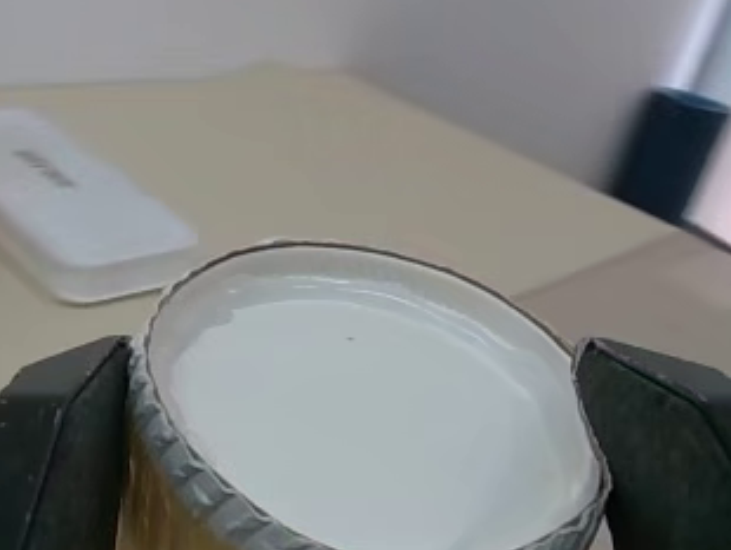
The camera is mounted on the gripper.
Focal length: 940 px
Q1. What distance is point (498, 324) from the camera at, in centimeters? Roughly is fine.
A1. 13cm

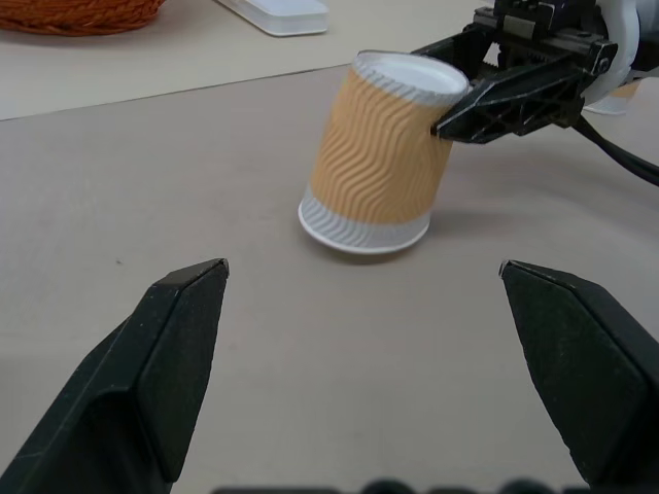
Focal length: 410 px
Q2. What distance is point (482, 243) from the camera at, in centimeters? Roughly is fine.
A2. 25cm

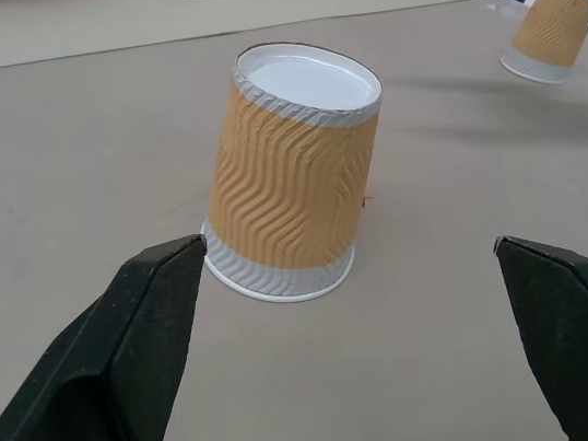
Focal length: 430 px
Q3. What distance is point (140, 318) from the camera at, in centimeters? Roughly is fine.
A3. 7cm

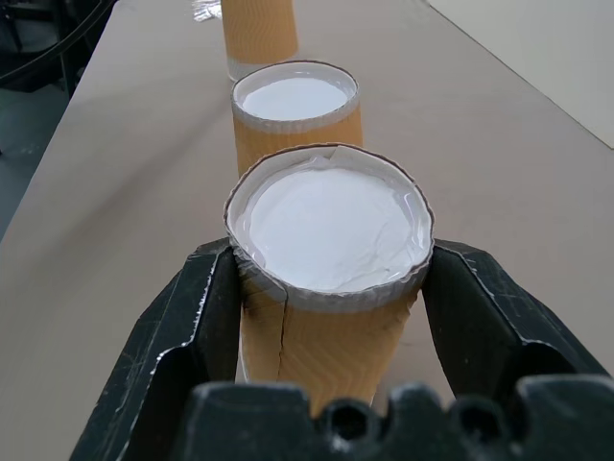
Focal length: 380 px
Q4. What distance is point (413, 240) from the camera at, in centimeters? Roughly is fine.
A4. 9cm

